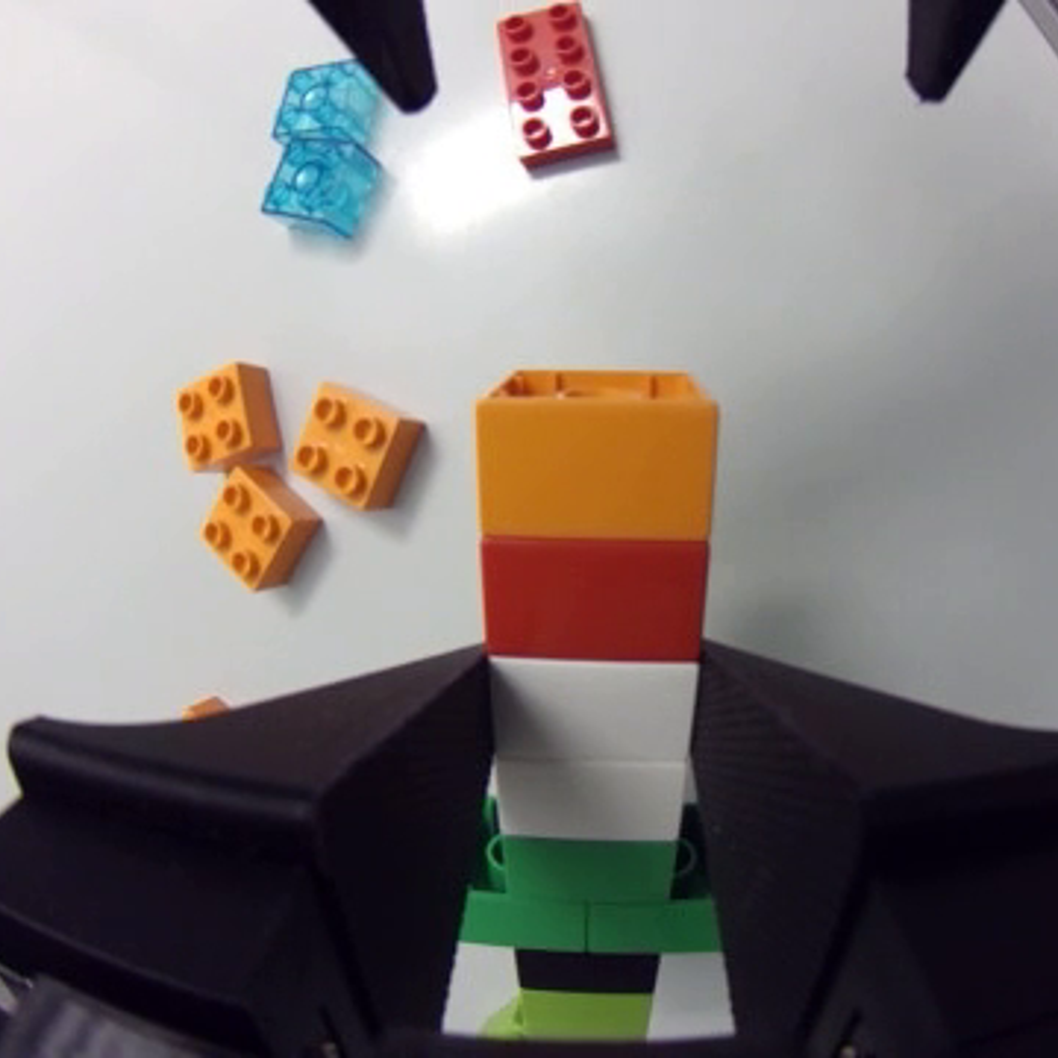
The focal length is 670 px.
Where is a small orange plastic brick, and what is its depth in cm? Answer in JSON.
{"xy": [360, 439], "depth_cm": 19.4}
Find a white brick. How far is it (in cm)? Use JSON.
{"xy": [580, 709], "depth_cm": 10.2}
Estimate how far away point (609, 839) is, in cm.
11.0
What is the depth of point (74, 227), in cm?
25.2
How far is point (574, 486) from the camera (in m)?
0.092
